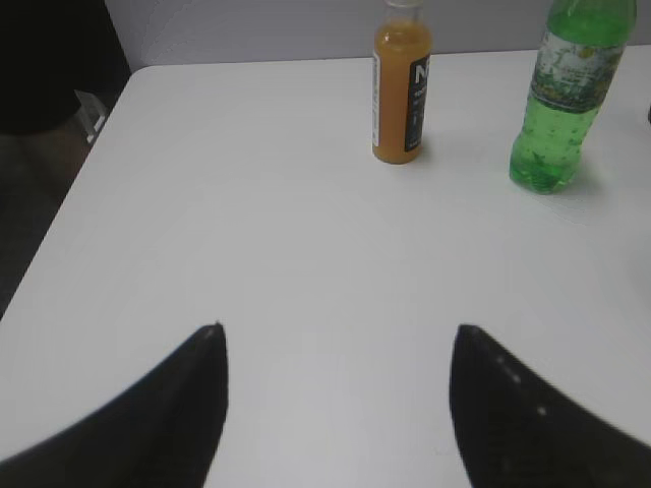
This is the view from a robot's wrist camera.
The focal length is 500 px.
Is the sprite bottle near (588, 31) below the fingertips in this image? no
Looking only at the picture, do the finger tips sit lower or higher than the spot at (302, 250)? lower
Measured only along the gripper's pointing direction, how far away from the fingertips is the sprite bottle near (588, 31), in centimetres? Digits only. 27.0
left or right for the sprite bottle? right
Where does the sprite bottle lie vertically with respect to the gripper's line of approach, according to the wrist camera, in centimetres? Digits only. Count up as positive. +8.0
